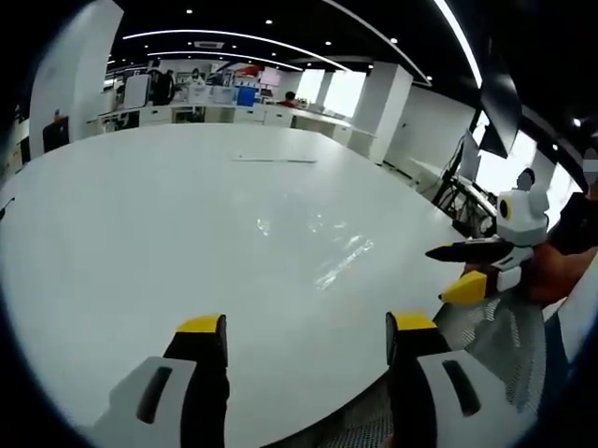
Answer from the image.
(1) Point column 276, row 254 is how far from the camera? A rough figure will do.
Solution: around 0.3 m
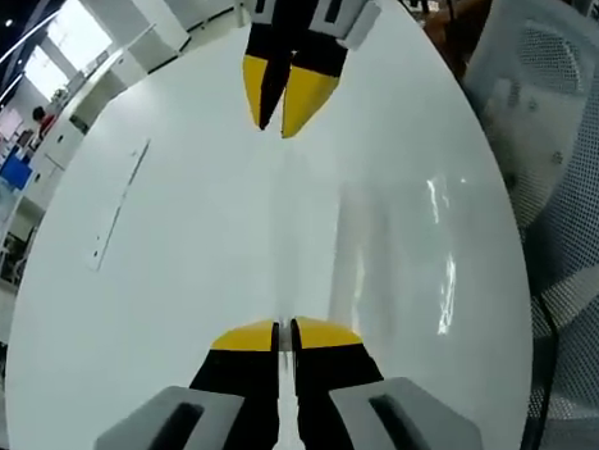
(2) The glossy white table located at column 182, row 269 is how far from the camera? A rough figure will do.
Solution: around 0.3 m
